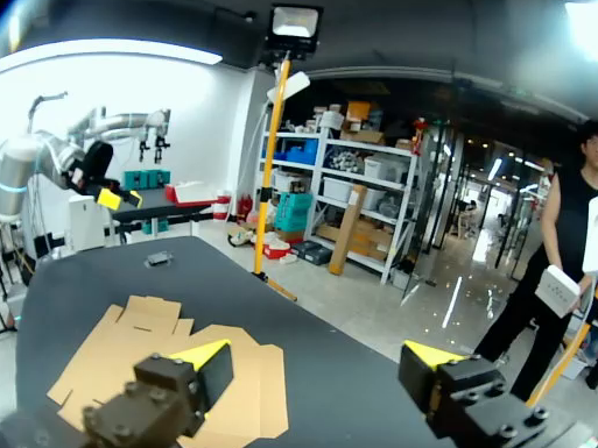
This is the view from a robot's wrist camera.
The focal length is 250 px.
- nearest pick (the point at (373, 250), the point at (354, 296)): the point at (354, 296)
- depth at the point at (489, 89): 1.97 metres
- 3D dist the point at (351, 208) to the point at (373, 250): 0.56 metres
